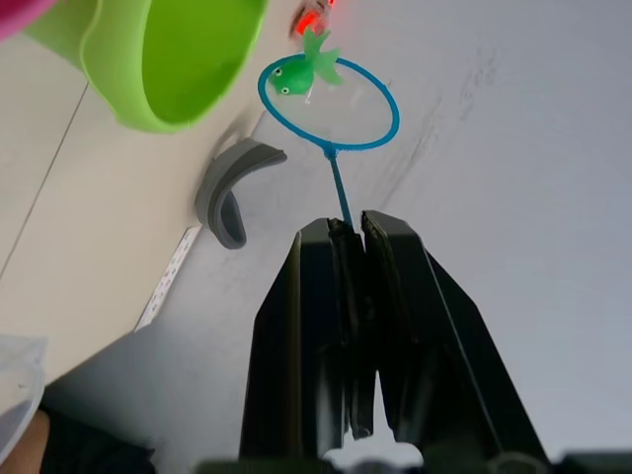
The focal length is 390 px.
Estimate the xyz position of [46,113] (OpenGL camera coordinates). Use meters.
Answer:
(-0.173, 0.077, -0.246)

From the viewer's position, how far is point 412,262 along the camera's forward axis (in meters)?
0.068

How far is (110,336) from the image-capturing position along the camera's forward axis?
1.997 ft

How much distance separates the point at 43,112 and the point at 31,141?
22 mm

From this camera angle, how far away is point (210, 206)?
58.0 centimetres

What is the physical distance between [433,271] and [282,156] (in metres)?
0.514

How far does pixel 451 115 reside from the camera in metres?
0.662

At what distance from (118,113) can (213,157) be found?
1.258ft

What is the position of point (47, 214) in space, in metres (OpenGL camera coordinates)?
(-0.211, 0.015, -0.303)

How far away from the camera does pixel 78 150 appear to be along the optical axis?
0.293m

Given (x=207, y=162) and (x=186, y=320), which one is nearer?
(x=207, y=162)

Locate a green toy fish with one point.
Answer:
(301, 65)

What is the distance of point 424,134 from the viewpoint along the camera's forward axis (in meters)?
0.669

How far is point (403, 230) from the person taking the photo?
0.249ft

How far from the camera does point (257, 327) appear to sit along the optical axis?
65mm

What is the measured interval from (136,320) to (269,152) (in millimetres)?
371

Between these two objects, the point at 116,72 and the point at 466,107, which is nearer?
the point at 116,72

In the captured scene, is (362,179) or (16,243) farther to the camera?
(362,179)
